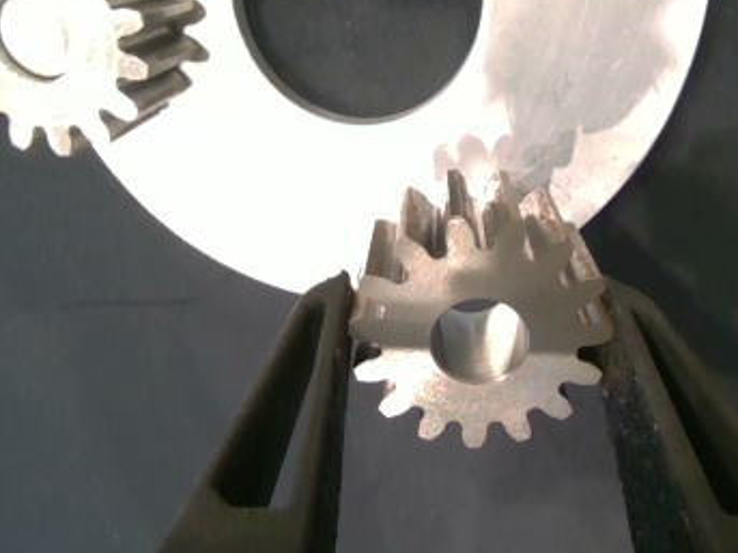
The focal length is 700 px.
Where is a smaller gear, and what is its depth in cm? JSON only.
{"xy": [476, 345], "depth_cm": 12.0}
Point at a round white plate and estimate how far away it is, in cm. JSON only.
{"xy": [588, 65], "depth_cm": 14.5}
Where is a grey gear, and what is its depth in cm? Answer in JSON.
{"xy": [48, 33], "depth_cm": 11.9}
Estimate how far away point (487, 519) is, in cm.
21.6
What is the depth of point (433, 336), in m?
0.111
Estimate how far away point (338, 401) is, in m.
0.098
